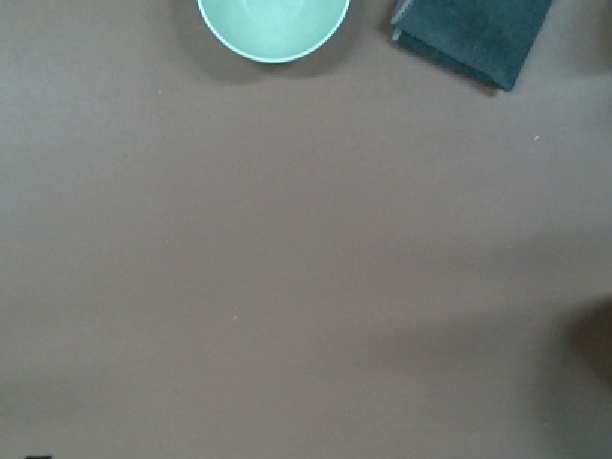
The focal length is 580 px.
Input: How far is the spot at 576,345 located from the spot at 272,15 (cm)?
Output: 41.4
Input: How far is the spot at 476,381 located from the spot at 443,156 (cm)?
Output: 21.8
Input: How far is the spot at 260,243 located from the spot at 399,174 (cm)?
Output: 14.0
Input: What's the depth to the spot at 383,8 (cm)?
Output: 50.9
